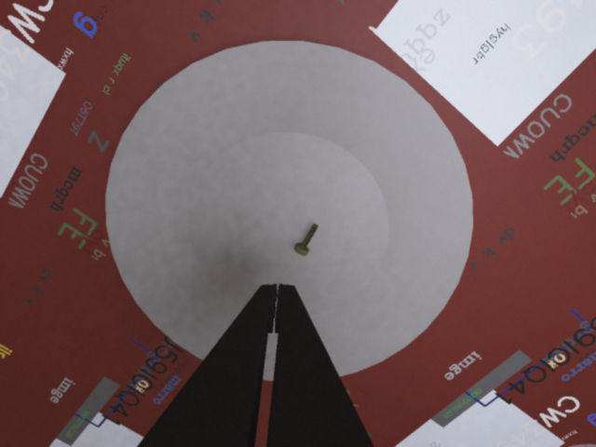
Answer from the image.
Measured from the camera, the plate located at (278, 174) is two hundred forty-four millimetres away.
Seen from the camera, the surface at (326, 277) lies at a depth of two hundred sixty-nine millimetres.
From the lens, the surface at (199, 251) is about two hundred sixty-six millimetres away.
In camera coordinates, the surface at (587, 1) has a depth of two hundred seven millimetres.
